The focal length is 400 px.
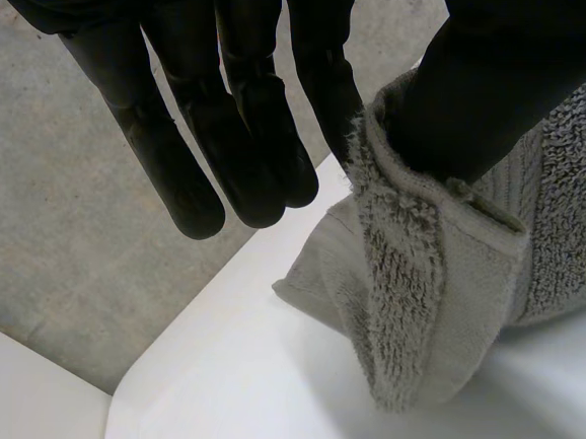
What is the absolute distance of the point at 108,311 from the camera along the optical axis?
582 mm

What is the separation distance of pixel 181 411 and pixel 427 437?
275mm

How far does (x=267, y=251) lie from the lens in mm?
534

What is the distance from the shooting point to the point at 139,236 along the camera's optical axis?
0.58m

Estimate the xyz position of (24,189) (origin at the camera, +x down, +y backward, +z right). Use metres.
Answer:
(-0.039, -0.522, -0.346)

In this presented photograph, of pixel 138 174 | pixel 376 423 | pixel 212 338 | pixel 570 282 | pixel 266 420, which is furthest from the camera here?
pixel 138 174

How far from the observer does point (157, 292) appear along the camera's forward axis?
599 millimetres

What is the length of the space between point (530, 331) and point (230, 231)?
0.48 meters

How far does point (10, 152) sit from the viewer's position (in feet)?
1.67

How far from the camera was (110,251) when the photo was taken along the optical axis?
1.863 feet

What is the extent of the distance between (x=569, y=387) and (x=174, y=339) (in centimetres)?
48.5

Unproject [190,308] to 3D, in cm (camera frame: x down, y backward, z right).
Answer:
(13.3, -59.5, -15.3)

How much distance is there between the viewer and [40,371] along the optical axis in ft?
1.70

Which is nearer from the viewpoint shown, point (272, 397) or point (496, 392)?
point (496, 392)

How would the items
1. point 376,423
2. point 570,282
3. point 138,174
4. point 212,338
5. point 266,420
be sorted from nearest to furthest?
point 570,282
point 376,423
point 266,420
point 212,338
point 138,174

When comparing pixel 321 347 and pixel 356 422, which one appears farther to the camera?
pixel 321 347

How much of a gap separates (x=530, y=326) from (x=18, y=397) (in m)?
0.53

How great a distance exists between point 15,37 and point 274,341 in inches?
18.71

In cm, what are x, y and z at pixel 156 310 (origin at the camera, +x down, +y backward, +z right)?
(13.8, -60.3, -20.6)

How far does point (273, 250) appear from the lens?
1.710 feet

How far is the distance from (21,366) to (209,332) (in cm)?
24.7

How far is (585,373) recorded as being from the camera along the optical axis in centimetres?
16.6

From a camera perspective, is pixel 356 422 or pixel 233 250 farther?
pixel 233 250
